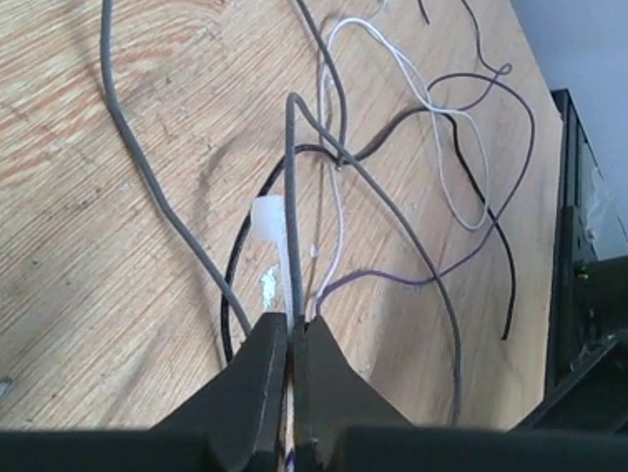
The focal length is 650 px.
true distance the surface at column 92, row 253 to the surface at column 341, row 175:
14 centimeters
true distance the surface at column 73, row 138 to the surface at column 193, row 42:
7 centimeters
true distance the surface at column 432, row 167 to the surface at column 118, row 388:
26 centimeters
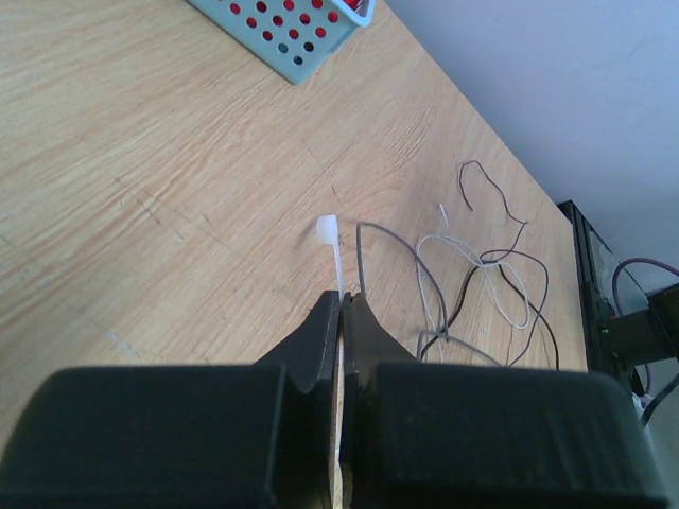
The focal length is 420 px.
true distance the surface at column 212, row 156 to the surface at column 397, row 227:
17 centimeters
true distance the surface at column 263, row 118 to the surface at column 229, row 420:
31 centimeters
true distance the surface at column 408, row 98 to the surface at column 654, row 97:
42 centimeters
